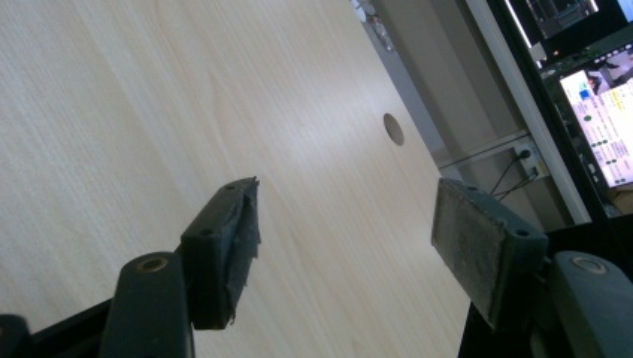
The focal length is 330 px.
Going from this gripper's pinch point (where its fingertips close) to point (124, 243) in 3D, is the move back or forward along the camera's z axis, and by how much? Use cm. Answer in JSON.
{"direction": "forward", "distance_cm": 5.0}

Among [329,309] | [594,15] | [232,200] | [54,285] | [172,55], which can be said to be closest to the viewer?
[232,200]

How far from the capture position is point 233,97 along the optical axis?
0.827ft

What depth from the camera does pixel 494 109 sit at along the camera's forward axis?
83.1 cm

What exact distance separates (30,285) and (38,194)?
3.9 cm

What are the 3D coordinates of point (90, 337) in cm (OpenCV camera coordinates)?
(-4.1, 2.9, 5.9)

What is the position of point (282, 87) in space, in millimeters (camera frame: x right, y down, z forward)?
(-31, -86, 305)

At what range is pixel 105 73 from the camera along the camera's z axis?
0.184 meters

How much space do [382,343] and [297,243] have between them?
125 mm

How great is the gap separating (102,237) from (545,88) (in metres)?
0.872

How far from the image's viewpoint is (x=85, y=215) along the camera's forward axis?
155 mm

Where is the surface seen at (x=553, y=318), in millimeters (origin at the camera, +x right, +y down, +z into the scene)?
(47, 28, 64)

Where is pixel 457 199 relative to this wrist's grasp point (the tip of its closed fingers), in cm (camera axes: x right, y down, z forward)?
(3.1, -0.1, -2.2)

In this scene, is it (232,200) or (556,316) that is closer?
(556,316)

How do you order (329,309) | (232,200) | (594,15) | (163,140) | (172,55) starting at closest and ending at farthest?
1. (232,200)
2. (163,140)
3. (172,55)
4. (329,309)
5. (594,15)

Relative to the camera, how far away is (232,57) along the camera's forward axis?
0.875 feet

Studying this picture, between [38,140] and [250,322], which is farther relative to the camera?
[250,322]

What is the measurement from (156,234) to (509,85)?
834 mm

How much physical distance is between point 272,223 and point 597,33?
0.831 m

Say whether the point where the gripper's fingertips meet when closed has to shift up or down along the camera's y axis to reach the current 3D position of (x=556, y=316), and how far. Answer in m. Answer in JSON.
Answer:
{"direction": "down", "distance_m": 0.021}

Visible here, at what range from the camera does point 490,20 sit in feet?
2.454

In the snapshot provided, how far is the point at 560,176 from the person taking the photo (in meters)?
0.727

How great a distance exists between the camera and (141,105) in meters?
0.194

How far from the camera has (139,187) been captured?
0.582ft

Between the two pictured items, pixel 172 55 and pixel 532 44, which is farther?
pixel 532 44

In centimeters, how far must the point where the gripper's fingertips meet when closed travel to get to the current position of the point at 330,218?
18.0

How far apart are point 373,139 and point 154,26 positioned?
26.6 centimetres
